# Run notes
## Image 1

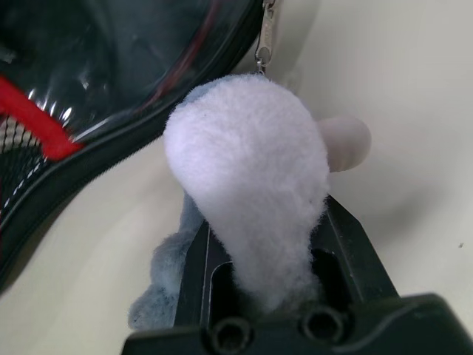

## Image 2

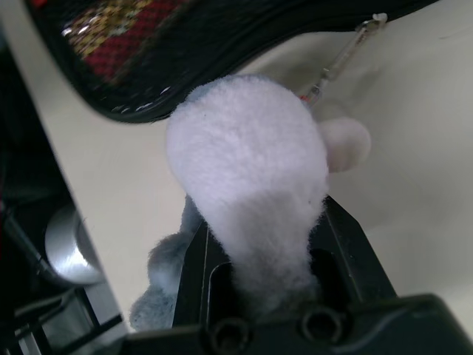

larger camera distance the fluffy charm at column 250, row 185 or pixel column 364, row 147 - pixel column 364, row 147
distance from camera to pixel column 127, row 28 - 12.7 cm
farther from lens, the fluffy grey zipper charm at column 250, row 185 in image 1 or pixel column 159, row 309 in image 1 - pixel column 159, row 309 in image 1
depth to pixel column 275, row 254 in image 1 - 5.8 cm
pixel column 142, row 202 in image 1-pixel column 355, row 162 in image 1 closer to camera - pixel column 355, row 162 in image 1
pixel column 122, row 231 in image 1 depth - 13.4 cm
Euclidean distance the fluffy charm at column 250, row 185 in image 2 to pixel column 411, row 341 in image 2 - 3.5 cm
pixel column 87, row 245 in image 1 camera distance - 13.5 cm
